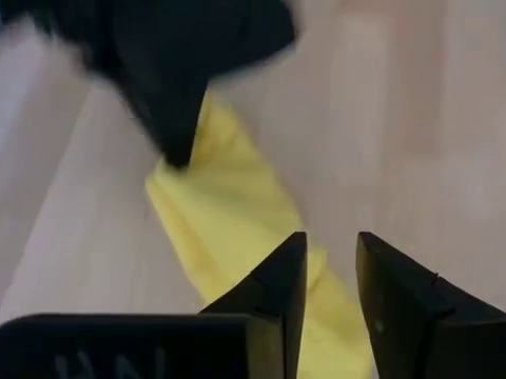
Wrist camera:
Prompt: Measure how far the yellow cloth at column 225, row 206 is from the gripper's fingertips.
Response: 0.127 m

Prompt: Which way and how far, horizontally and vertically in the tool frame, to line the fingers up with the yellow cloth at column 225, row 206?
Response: left 0.059 m / down 0.029 m

